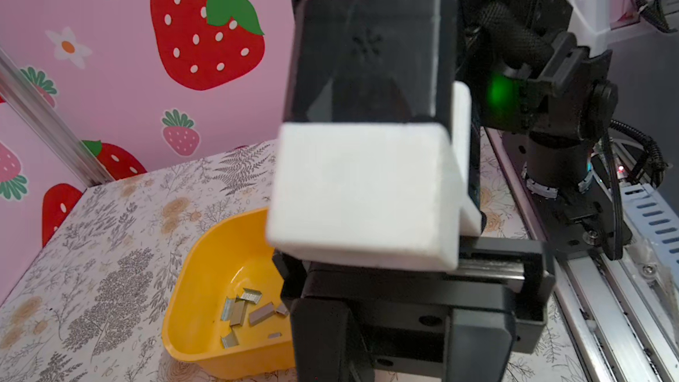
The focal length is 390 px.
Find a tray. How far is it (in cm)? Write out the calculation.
Pixel: (201, 282)
Edge pixels: (208, 230), (235, 379)
Size in the image = √((235 − 208)² + (379 − 230)²) = 151 px
True size ≈ 15.9 cm
Depth = focal length × true size ÷ size in the image = 390 × 15.9 ÷ 151 = 41.1 cm
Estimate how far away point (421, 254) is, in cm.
6.6
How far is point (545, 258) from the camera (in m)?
0.131
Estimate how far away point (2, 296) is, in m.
0.587
